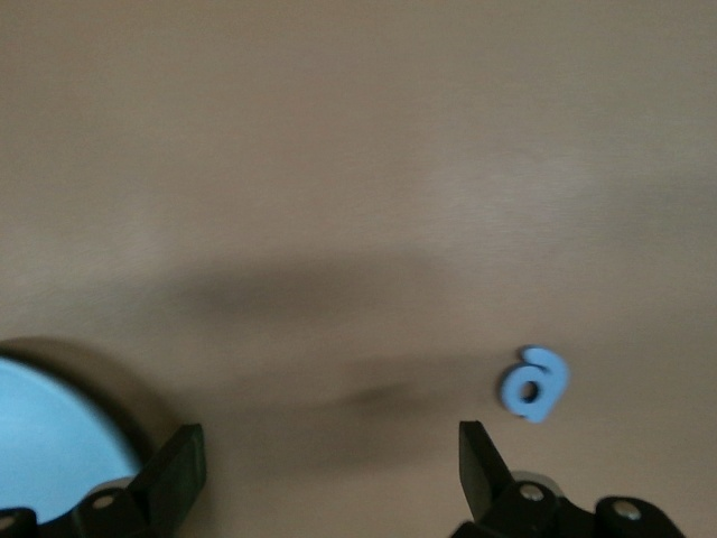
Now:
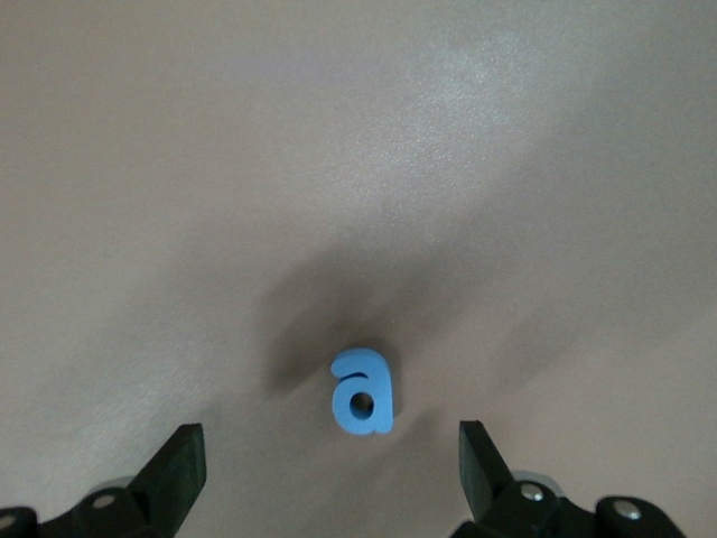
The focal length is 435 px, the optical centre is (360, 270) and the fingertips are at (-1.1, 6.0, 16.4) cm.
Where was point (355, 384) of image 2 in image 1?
[533, 372]
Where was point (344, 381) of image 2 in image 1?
[525, 367]
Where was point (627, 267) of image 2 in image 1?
out of view
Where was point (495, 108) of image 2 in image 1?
out of view
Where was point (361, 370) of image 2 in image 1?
[544, 364]
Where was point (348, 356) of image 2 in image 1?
[543, 349]
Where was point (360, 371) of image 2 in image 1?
[542, 364]
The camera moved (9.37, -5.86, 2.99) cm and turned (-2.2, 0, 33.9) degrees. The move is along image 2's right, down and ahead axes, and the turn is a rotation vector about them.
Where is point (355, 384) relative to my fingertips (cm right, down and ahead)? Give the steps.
Match in image 1: (533, 372)
Lens distortion: small
Corrected for the turn = (533, 372) rotated by (2.2, 0, -33.9) degrees = (555, 242)
Disparity in x = 555 − 355 = 200 px
Pixels from centre = 555 − 360 = 195 px
Depth = (focal length × move right − pixels from centre × move ahead) ÷ disparity = (435 × 9.37 − 195 × 2.99) ÷ 200 = (4075.95 − 583.05) ÷ 200 = 3492.9 ÷ 200 = 17.5 cm
Right of the camera = (x − centre x) × depth ÷ focal length = (355 − 360) × 17.5 ÷ 435 = -0.2 cm
Down from the camera = (y − centre y) × depth ÷ focal length = (384 − 270) × 17.5 ÷ 435 = 4.6 cm
Offset = (right, down, depth) − fingertips = (-0.2, 4.6, 17.5) − (-1.1, 6.0, 16.4) = (0.9, -1.4, 1.1) cm
Is that point where the fingertips would close? maybe
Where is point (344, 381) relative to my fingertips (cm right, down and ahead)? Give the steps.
Match in image 1: (525, 367)
Lens distortion: small
Corrected for the turn = (525, 367) rotated by (2.2, 0, -33.9) degrees = (546, 243)
Disparity in x = 546 − 344 = 202 px
Pixels from centre = 546 − 360 = 186 px
Depth = (focal length × move right − pixels from centre × move ahead) ÷ disparity = (435 × 9.37 − 186 × 2.99) ÷ 202 = (4075.95 − 556.14) ÷ 202 = 3519.81 ÷ 202 = 17.4 cm
Right of the camera = (x − centre x) × depth ÷ focal length = (344 − 360) × 17.4 ÷ 435 = -0.6 cm
Down from the camera = (y − centre y) × depth ÷ focal length = (381 − 270) × 17.4 ÷ 435 = 4.4 cm
Offset = (right, down, depth) − fingertips = (-0.6, 4.4, 17.4) − (-1.1, 6.0, 16.4) = (0.5, -1.6, 1.0) cm
Is that point where the fingertips would close? maybe
